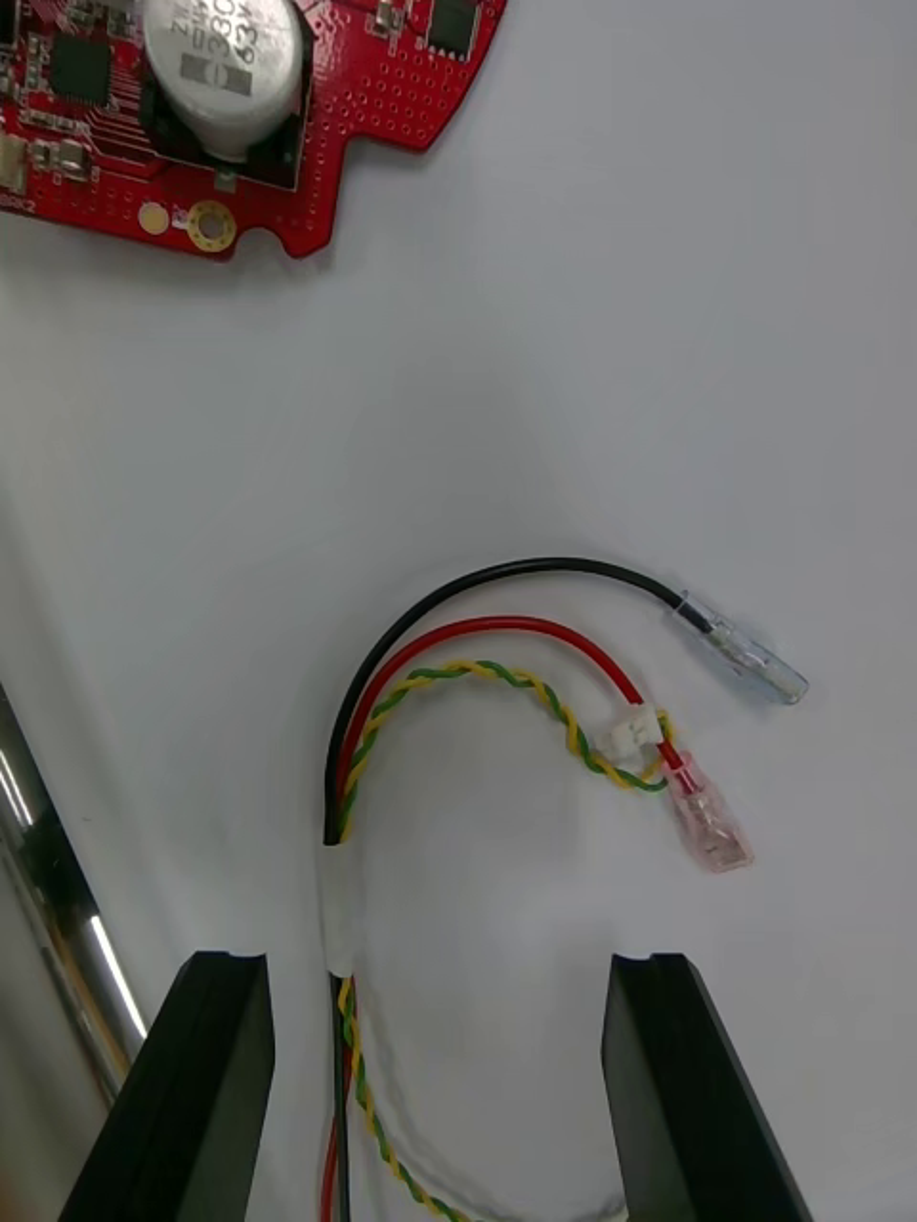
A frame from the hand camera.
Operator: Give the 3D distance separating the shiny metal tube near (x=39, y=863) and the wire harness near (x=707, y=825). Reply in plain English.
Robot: The distance is about 10.6 cm.
